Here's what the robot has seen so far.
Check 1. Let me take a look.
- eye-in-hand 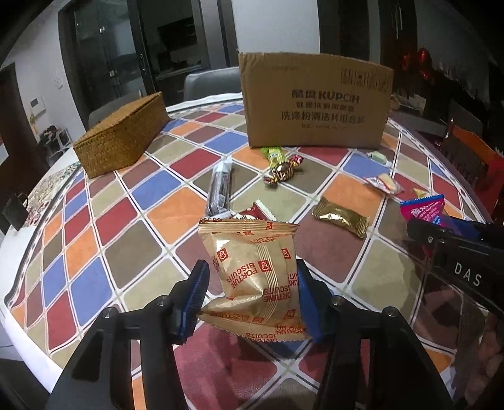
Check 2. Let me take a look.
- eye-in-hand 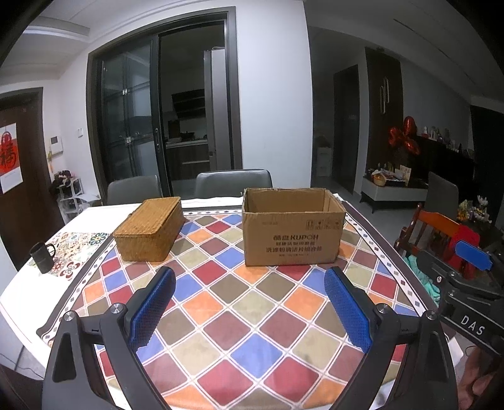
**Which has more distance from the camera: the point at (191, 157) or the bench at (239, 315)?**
The point at (191, 157)

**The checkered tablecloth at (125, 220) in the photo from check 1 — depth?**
21.9 cm

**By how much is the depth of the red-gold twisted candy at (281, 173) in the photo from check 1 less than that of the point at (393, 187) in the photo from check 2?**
176.3 cm

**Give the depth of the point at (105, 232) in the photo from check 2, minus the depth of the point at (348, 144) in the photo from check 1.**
36.0 cm

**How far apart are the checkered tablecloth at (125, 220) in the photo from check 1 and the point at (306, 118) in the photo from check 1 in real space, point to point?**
28.8 cm

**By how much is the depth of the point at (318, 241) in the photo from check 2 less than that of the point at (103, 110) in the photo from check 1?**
23.1 cm

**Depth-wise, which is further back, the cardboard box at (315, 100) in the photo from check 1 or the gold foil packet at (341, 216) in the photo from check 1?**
The cardboard box

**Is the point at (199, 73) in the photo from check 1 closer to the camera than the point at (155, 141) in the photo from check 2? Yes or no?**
Yes

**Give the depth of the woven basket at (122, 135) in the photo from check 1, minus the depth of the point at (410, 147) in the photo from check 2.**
-148.7 cm

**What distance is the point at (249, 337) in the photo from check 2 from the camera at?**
29.5 cm

